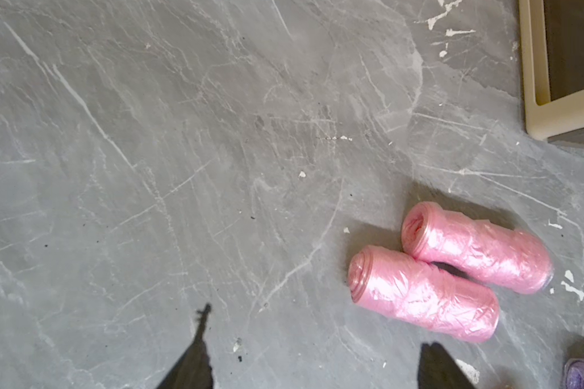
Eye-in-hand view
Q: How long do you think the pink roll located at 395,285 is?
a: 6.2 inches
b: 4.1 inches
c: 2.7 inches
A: b
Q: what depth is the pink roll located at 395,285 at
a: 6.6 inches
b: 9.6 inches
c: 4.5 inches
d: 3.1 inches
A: b
